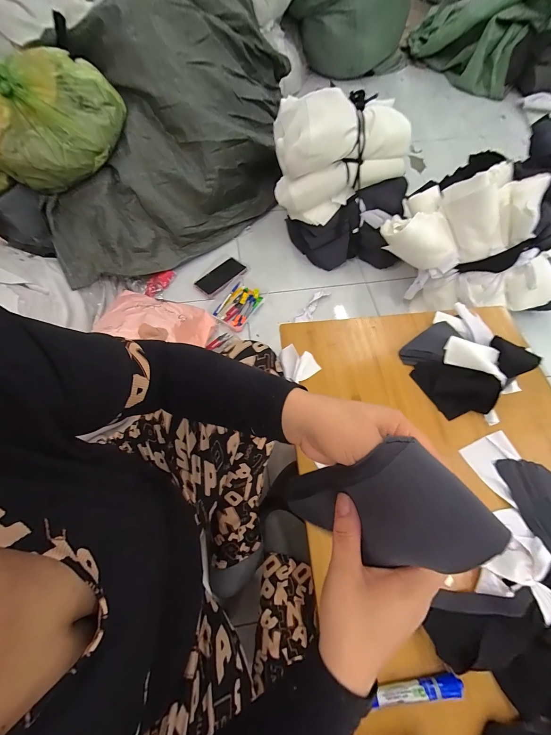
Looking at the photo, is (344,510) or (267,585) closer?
(344,510)

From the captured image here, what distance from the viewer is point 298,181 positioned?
2.586 ft

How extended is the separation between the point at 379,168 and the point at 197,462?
2.933ft

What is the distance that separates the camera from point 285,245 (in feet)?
3.384

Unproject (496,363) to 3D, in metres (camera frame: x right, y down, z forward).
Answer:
(0.376, -0.006, 0.488)

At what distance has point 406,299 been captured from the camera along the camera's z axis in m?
0.889

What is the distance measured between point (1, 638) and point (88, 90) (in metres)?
1.116

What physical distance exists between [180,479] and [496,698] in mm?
479

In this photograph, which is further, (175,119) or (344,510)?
(175,119)

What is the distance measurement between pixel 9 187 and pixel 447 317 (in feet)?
3.831

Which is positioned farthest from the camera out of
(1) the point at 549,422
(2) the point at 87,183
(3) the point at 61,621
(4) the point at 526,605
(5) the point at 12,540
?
(2) the point at 87,183

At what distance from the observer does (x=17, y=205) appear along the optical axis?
2.601 ft

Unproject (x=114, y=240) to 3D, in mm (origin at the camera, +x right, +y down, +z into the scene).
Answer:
(-476, -376, 850)

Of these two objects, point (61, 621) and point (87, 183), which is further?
point (87, 183)

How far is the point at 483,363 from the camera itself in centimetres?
49.5

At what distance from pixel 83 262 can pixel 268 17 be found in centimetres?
148.7

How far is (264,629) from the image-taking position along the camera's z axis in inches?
16.27

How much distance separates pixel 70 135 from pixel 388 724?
128.4cm

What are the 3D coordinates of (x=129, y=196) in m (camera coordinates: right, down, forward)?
(-0.438, -0.510, 0.857)

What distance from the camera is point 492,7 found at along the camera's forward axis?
1385 millimetres

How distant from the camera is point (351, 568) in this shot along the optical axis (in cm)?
20.2

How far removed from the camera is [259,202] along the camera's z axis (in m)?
1.115

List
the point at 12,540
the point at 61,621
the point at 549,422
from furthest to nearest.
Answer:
1. the point at 549,422
2. the point at 61,621
3. the point at 12,540
